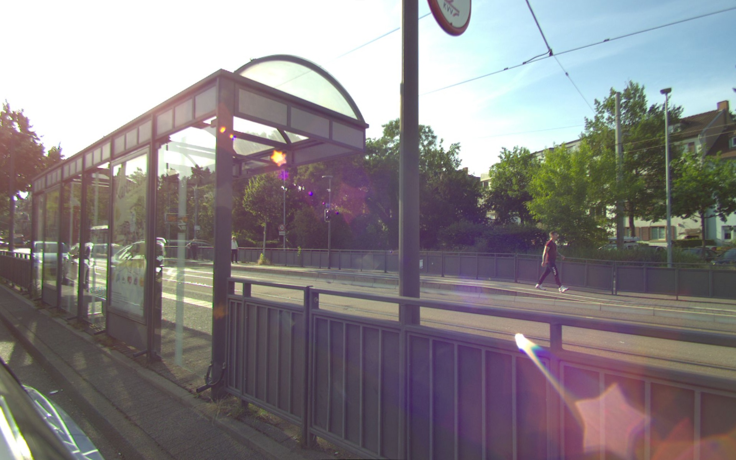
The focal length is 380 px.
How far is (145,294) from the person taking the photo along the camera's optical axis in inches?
349

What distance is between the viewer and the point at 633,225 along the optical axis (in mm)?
36684

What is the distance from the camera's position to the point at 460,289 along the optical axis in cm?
1142

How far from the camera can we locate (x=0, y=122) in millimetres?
13830

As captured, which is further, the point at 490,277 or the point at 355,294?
the point at 490,277

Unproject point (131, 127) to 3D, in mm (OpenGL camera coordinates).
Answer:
(-2699, 1149, -4470)

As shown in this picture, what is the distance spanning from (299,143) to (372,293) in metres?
8.04

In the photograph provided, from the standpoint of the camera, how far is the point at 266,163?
5.46 m

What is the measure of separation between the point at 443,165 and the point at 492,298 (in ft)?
99.9

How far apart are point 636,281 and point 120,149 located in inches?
499

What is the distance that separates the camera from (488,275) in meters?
13.8

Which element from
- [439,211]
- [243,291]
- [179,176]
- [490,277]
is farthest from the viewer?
[439,211]

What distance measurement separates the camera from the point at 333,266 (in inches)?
747

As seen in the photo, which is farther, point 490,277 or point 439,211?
point 439,211

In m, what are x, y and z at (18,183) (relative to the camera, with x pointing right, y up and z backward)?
(-12.34, 1.58, -13.71)

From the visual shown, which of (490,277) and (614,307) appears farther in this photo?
(490,277)

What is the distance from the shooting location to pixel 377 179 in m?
31.7

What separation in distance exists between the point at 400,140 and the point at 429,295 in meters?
10.3

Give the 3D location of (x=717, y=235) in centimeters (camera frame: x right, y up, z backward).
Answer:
(3550, -66, -3822)

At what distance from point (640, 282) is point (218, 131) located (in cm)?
1213

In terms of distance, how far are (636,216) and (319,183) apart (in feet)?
100

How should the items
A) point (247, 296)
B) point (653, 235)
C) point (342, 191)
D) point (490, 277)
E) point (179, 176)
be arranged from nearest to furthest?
point (179, 176), point (247, 296), point (490, 277), point (342, 191), point (653, 235)

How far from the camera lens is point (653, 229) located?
143 ft
